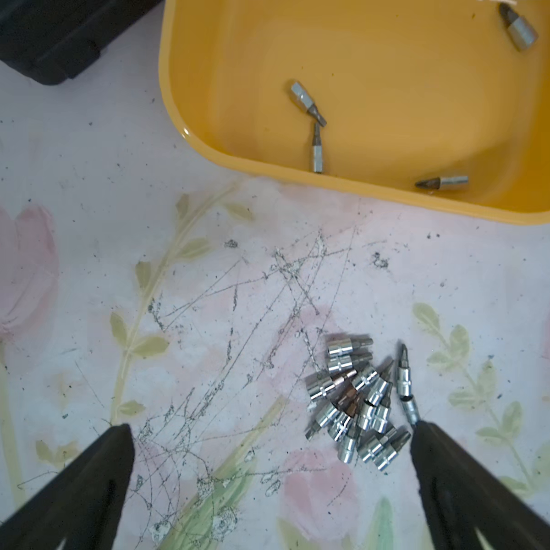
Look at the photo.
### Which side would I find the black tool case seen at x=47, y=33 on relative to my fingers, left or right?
Left.

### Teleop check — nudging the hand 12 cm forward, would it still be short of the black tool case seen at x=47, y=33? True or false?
True.

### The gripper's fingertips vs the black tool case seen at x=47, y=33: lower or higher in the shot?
Lower.

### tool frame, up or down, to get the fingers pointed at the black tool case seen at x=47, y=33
Up.

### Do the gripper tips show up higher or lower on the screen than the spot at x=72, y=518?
Higher.

